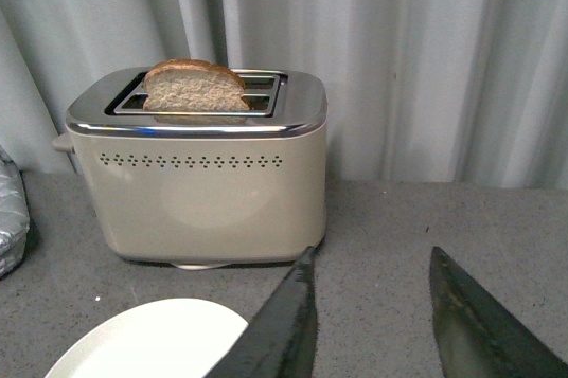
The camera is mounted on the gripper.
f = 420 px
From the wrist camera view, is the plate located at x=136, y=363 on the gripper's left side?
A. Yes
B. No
A
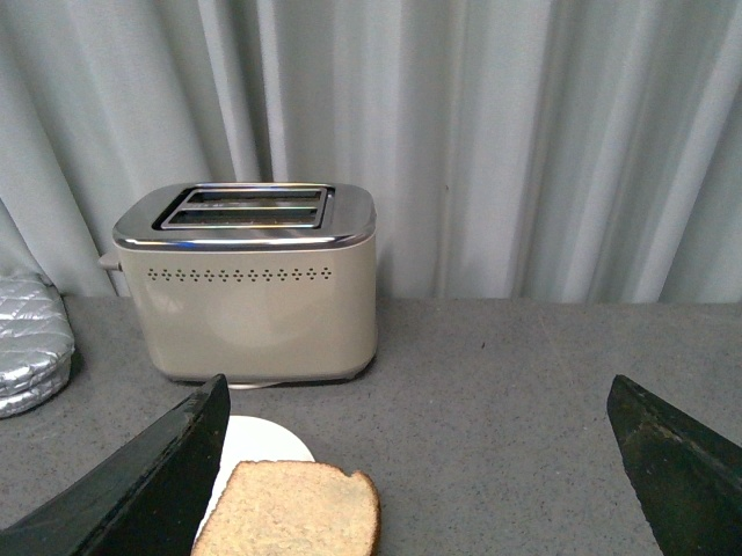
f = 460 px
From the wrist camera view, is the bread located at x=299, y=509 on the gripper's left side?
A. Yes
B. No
A
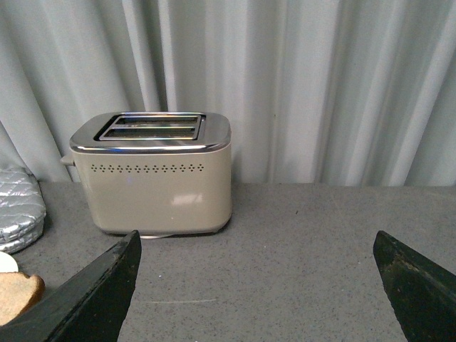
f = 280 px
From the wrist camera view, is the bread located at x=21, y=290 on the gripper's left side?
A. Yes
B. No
A
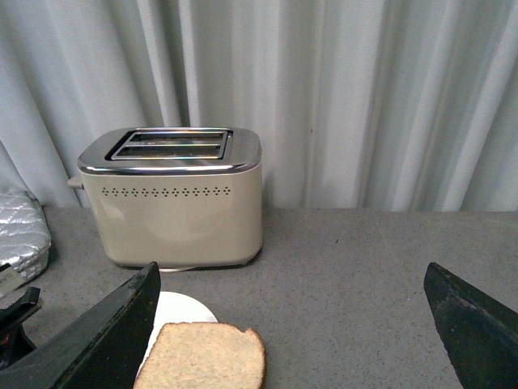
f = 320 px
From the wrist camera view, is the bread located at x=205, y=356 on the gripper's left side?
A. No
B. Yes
B
